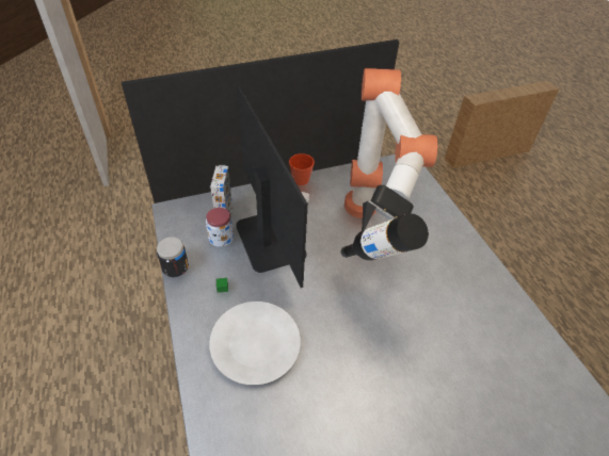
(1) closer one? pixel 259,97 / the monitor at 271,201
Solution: monitor at 271,201
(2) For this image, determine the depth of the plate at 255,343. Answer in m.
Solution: 1.21
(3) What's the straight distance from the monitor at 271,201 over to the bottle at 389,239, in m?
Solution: 0.40
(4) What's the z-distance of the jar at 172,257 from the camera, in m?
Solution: 1.27
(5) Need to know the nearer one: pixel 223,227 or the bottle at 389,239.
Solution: bottle at 389,239
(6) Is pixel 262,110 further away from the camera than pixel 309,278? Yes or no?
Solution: yes
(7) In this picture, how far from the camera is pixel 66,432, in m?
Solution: 1.89
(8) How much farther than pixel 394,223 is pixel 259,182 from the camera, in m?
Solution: 0.24
